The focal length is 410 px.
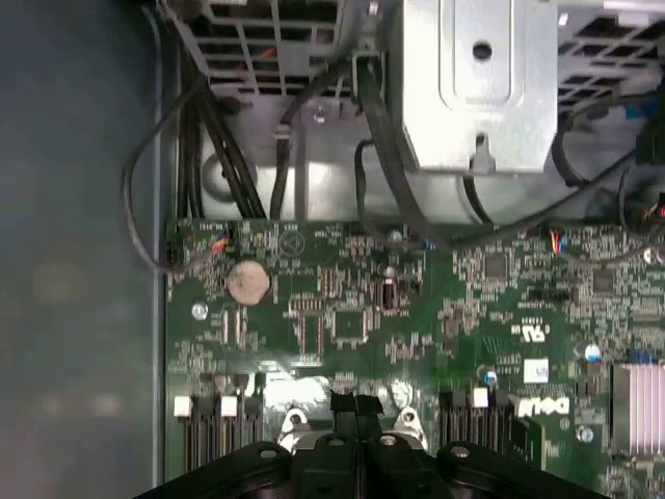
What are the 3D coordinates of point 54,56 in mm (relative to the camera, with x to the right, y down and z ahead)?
(-78, -56, 114)

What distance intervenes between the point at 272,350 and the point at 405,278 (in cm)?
7.5

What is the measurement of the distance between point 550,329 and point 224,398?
0.165 m

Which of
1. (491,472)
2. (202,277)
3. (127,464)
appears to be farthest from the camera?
(202,277)

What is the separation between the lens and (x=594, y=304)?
0.213 metres

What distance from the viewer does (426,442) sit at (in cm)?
20.6

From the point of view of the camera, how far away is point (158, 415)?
0.634ft

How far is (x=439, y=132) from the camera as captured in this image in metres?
0.123

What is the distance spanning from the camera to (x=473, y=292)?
0.209 meters

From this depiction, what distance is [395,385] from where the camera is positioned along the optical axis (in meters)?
0.206

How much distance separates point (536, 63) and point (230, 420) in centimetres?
19.1

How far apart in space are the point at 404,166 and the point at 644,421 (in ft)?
0.618

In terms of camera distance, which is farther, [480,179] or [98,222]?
[480,179]

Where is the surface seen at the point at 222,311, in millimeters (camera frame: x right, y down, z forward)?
(-53, 27, 201)

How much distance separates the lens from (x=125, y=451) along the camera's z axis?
161 millimetres

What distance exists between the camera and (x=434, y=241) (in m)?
0.175

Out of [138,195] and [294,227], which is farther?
[294,227]

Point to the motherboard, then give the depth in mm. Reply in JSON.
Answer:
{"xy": [416, 301], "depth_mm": 207}
